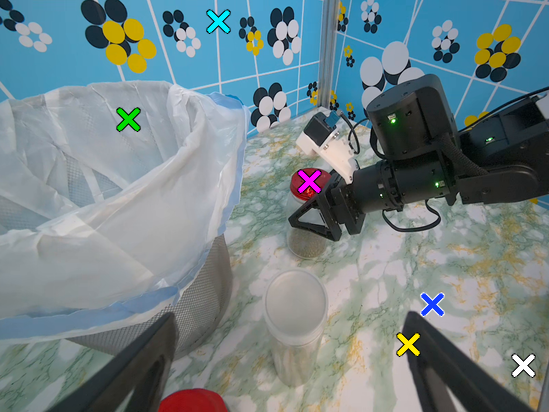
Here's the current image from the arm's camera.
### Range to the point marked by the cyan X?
Somewhere near 0.523 meters.

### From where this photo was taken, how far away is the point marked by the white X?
0.299 meters.

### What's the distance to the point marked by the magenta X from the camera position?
Its depth is about 0.341 meters.

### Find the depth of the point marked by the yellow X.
Roughly 0.091 meters.

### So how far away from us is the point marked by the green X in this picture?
Depth: 0.297 meters.

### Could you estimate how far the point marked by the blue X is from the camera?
0.356 meters from the camera.

